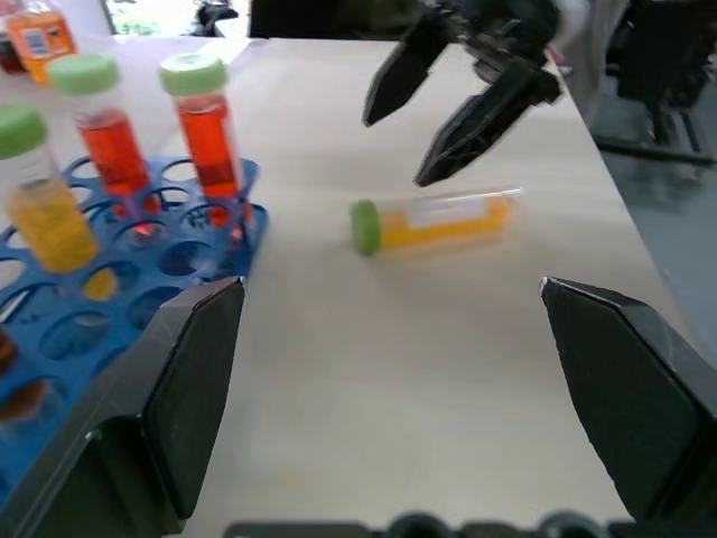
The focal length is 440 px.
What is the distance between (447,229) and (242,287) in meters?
0.222

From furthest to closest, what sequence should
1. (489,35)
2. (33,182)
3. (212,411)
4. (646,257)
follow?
(646,257), (489,35), (33,182), (212,411)

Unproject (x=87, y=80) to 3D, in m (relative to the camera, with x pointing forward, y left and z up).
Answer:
(0.232, 0.144, 0.101)

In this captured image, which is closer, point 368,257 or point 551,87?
point 551,87

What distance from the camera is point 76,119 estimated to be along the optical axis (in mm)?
249

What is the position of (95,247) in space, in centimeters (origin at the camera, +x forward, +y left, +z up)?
(23.8, 14.2, 1.3)

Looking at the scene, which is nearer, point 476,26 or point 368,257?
point 476,26

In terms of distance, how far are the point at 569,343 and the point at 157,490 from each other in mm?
79

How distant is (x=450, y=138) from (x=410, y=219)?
73 millimetres

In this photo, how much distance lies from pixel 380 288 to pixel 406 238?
4.3cm

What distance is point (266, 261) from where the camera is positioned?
303 millimetres

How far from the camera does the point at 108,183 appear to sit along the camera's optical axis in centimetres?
26.9

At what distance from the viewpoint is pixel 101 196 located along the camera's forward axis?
269mm

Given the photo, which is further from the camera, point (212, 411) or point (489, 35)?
point (489, 35)

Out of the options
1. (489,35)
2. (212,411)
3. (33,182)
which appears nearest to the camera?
(212,411)

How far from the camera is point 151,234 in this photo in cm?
25.0

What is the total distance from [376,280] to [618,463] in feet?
0.709

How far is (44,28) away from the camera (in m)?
0.535

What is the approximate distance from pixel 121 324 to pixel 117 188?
110 millimetres

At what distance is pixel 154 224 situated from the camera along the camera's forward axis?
255 mm

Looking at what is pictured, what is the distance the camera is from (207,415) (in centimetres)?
7.7

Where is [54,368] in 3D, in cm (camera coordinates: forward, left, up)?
(18.4, 12.8, -4.1)

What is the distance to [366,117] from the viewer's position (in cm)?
28.7
